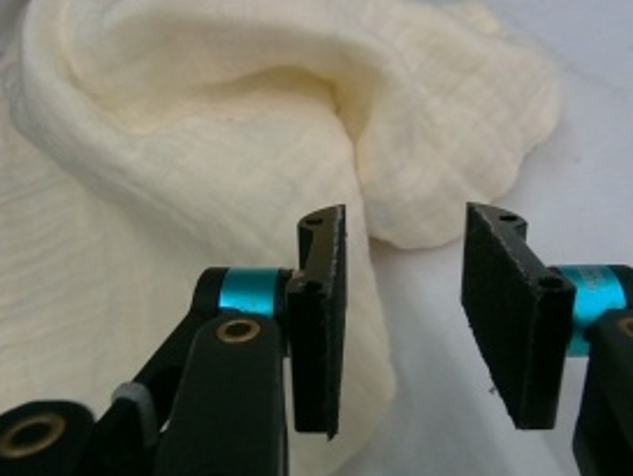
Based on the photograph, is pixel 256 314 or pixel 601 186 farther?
pixel 601 186

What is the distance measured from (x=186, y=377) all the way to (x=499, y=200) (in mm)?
130

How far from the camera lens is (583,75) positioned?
18.8 centimetres

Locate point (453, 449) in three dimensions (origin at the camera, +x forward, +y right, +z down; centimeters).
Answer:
(12.6, 3.5, 5.3)

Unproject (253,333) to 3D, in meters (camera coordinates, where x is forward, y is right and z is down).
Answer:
(0.071, -0.008, 0.013)

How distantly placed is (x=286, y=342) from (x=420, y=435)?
0.07 metres

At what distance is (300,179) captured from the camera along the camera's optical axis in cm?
13.5

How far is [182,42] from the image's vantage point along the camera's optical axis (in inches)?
5.89

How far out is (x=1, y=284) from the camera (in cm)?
18.8

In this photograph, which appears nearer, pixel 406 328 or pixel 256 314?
pixel 256 314

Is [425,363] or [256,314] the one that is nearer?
[256,314]

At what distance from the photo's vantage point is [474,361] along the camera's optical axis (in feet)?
0.45

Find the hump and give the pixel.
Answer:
[246,80]

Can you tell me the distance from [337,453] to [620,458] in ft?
0.28

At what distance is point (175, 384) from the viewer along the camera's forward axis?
7.2 centimetres

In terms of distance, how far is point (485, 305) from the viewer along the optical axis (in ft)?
0.29

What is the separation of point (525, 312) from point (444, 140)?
85 millimetres

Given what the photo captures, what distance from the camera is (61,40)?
158 millimetres
